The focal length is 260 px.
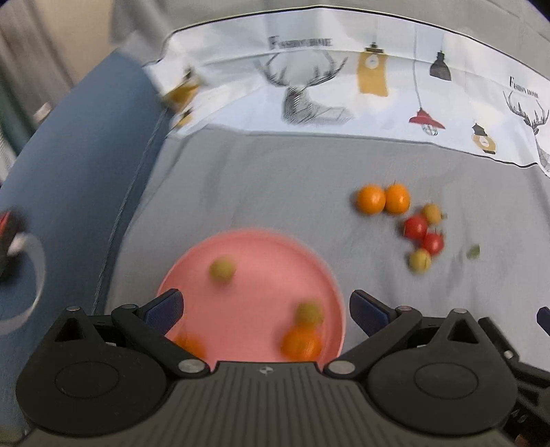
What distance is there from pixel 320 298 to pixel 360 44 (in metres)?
0.458

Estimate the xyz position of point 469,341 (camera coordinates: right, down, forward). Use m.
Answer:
(0.073, 0.040, 0.065)

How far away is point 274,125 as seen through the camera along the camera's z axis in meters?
0.405

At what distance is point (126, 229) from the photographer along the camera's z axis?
0.315 meters

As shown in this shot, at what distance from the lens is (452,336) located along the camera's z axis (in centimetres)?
7.1

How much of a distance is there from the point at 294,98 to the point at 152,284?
38.4 centimetres

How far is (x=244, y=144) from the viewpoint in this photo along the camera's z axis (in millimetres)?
384

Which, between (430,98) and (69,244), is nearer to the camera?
(69,244)

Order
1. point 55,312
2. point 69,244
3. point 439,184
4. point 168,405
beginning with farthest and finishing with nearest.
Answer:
point 439,184, point 69,244, point 55,312, point 168,405

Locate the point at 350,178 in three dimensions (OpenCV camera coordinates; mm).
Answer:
(115, -73, 341)

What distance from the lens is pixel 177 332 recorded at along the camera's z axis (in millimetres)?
247

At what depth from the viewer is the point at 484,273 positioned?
0.245 metres

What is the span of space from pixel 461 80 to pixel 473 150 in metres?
0.191

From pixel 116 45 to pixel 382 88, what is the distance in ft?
1.879

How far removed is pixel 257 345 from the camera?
242mm

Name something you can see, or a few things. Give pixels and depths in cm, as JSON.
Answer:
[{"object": "pink plate", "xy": [248, 261], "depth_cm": 28.4}]

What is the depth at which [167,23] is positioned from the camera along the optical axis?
0.331 metres

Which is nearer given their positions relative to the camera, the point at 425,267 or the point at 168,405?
the point at 168,405
